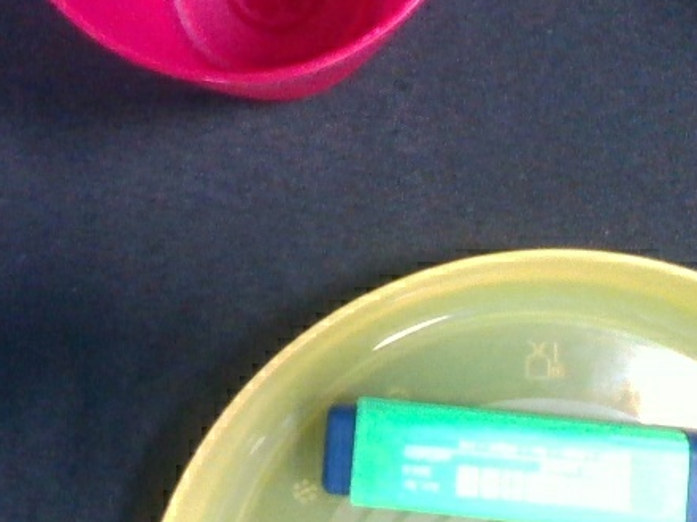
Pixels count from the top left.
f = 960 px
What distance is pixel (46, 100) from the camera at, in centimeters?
~23.3 cm
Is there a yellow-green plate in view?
yes
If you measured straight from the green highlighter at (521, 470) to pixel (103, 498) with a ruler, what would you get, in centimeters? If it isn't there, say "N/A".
~10.0 cm
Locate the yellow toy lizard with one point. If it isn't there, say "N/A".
N/A
